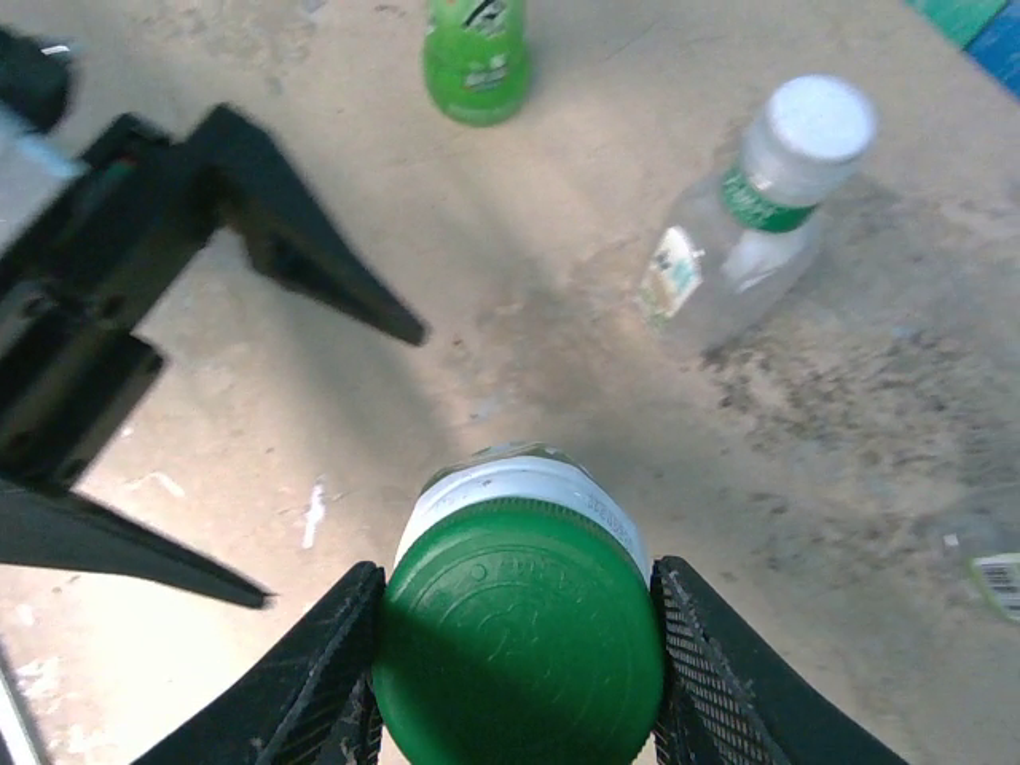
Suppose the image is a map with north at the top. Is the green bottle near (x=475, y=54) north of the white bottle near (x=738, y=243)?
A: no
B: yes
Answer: B
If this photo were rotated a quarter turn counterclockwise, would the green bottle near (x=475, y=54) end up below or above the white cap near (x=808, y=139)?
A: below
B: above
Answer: A
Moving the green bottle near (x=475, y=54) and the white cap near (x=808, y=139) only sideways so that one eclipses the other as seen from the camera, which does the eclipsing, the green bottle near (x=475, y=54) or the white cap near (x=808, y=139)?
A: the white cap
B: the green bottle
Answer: A
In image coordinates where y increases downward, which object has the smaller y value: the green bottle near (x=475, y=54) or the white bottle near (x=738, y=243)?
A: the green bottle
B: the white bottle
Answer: A
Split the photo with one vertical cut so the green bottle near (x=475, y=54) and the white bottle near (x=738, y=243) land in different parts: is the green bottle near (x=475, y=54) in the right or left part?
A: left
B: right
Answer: A
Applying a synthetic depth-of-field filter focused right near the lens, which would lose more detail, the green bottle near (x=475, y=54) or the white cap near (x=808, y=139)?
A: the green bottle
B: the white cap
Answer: A
